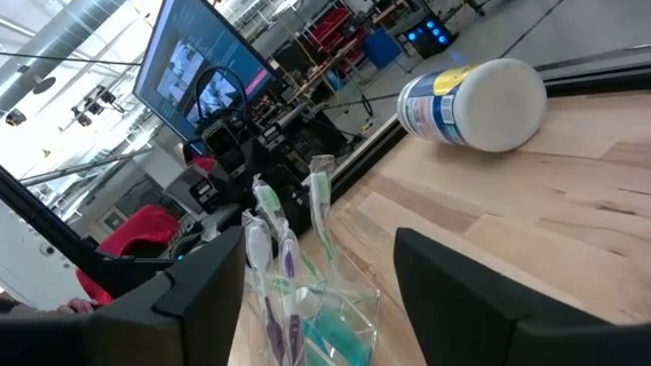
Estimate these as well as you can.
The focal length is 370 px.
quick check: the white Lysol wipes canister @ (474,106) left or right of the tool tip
right

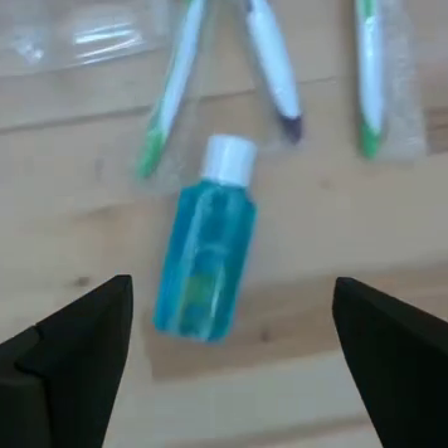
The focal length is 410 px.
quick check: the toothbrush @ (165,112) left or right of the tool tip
left

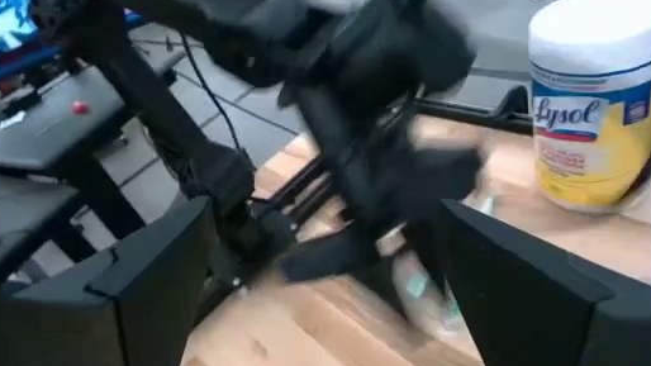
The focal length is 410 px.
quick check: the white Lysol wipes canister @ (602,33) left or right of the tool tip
right

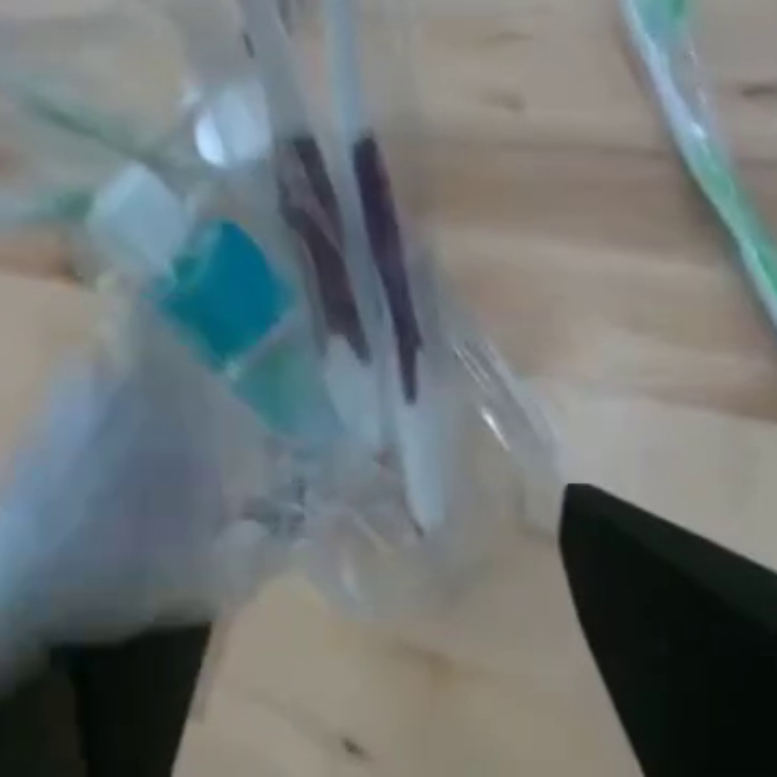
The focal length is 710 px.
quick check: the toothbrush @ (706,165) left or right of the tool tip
right

